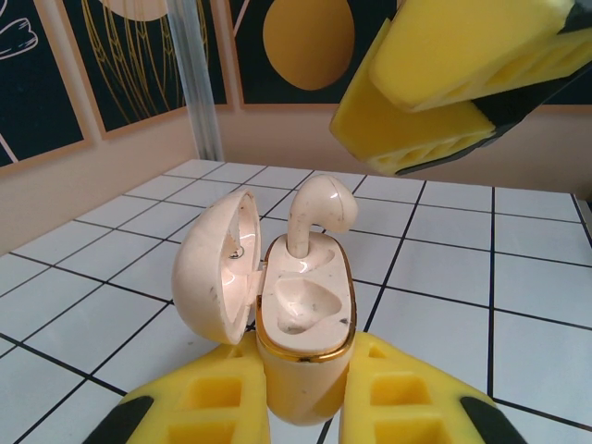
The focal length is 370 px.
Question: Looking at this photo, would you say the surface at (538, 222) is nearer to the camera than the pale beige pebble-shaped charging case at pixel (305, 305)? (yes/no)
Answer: No.

